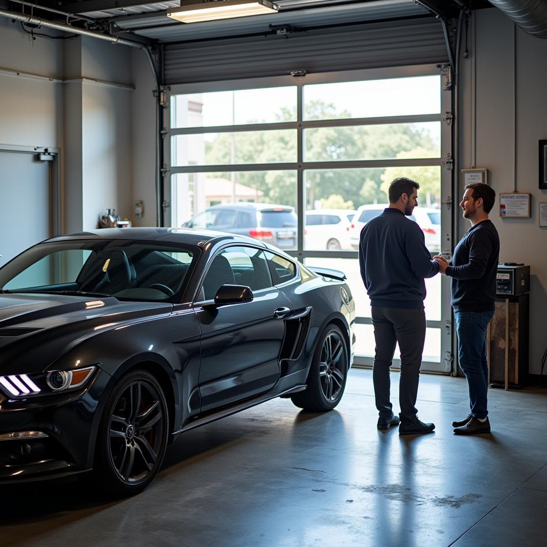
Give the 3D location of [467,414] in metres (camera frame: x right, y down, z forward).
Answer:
(1.57, 1.14, 6.75)

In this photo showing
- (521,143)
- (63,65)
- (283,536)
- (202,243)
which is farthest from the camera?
(63,65)

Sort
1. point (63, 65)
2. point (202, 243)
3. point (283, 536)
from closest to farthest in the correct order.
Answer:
1. point (283, 536)
2. point (202, 243)
3. point (63, 65)

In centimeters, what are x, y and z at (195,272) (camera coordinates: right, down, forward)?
(-48, -1, 517)

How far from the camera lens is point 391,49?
347 inches

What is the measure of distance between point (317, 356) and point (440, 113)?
139 inches

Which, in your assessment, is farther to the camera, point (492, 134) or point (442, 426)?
point (492, 134)

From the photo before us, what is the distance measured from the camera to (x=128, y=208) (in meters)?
10.4

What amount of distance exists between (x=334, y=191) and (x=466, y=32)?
7.01 ft

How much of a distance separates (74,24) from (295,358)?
532 centimetres

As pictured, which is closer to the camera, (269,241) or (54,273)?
(54,273)

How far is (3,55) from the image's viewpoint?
882 centimetres

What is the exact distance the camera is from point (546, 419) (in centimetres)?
663

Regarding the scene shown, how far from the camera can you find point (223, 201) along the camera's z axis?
9.92m

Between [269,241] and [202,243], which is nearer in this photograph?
[202,243]

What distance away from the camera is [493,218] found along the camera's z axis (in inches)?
329

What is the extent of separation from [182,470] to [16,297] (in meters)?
1.44

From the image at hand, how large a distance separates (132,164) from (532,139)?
16.1 ft

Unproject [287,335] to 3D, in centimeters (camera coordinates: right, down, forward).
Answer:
(10, 44, 590)

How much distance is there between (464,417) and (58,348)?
3719 mm

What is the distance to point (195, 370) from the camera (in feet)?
15.9

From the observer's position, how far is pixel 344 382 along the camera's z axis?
22.5 feet

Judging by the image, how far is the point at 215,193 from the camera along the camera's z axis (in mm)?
9991
